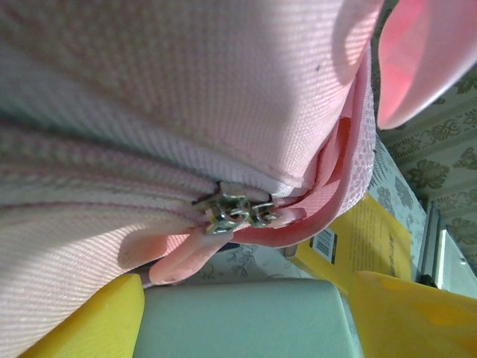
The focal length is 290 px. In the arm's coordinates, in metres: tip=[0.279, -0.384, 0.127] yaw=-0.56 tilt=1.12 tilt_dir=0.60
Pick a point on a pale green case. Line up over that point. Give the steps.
Pale green case: at (246, 313)
Spot straight below the gripper: (159, 305)
Gap right in the image ≈ 0.053 m
Gap up in the image ≈ -0.001 m
Image right, in the arm's axes = (cos(yaw), sin(yaw)) = (cos(-0.56), sin(-0.56)) = (0.847, -0.531)
Image up, in the arm's axes = (-sin(yaw), cos(yaw)) = (0.531, 0.847)
Move = gap right × image right + gap up × image up = 0.053 × (0.847, -0.531) + (-0.001) × (0.531, 0.847) = (0.044, -0.029) m
New position = tip + move = (0.279, -0.384) + (0.044, -0.029) = (0.323, -0.413) m
Distance to move = √(0.044² + (-0.029)²) = 0.053 m
Lined up before the move (within 0.02 m)? 0.053 ≥ 0.02, so no
